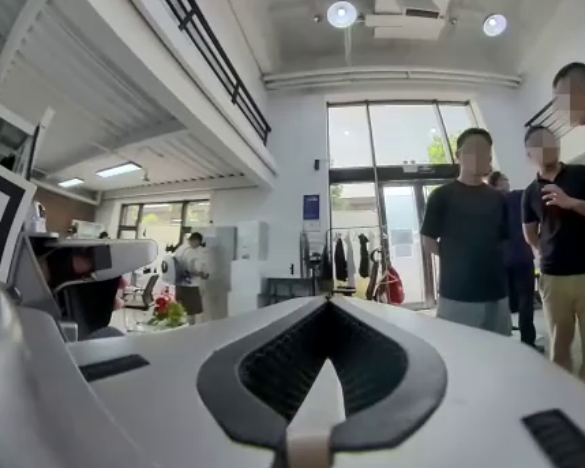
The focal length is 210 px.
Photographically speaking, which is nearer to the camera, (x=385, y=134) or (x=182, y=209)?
(x=385, y=134)

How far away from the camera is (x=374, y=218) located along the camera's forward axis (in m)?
3.564

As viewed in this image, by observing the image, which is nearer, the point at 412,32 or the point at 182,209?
the point at 412,32

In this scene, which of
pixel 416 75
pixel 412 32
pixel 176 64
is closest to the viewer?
pixel 176 64

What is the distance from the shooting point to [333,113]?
397.1 centimetres

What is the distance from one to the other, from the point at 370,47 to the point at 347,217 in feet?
12.963

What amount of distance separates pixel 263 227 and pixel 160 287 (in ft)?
8.655

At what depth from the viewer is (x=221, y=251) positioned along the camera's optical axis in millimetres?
3683

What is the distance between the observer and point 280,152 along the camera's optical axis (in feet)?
13.047

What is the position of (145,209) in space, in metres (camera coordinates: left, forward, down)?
(3.949, 5.090, -0.515)

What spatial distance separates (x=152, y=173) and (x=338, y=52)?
5012 millimetres

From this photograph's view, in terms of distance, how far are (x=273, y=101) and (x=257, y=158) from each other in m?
1.978

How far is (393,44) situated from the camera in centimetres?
302.5

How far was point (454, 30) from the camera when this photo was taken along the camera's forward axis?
2.236 metres

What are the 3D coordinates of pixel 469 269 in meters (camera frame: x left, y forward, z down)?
(-0.905, 0.846, 0.226)

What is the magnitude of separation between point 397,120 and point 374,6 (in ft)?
8.030

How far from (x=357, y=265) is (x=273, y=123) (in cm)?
337.2

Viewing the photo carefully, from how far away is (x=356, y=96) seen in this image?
3725 millimetres

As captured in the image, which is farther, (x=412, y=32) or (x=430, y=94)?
(x=430, y=94)

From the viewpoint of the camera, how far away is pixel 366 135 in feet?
12.282

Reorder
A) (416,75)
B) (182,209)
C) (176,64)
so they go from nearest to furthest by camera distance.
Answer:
(176,64), (416,75), (182,209)

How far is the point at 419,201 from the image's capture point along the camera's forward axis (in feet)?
11.227

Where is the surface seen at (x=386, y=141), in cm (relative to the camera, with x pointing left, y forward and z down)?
(-190.9, 364.1, -188.6)
